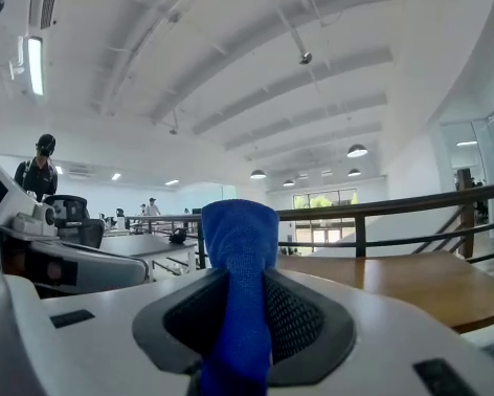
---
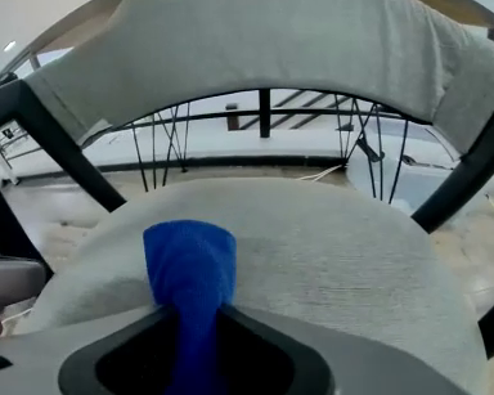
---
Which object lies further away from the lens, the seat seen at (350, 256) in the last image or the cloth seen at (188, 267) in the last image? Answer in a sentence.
Given the seat seen at (350, 256) in the last image and the cloth seen at (188, 267) in the last image, the farther one from the lens is the seat.
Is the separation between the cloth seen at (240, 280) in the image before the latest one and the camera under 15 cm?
Yes.
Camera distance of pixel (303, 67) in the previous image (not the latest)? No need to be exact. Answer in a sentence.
The camera's distance to pixel (303, 67) in the previous image (not the latest) comes out to 247 cm.
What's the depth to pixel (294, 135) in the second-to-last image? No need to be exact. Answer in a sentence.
Pixel (294, 135) in the second-to-last image sits 476 cm from the camera.
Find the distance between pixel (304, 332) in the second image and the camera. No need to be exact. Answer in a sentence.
Pixel (304, 332) in the second image sits 7 cm from the camera.
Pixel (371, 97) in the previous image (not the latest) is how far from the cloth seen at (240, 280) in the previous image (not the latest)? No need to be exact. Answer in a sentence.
The 3D distance between the cloth seen at (240, 280) in the previous image (not the latest) and pixel (371, 97) in the previous image (not the latest) comes to 492 cm.
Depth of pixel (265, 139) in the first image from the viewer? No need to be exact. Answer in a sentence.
The distance from the camera to pixel (265, 139) in the first image is 495 cm.
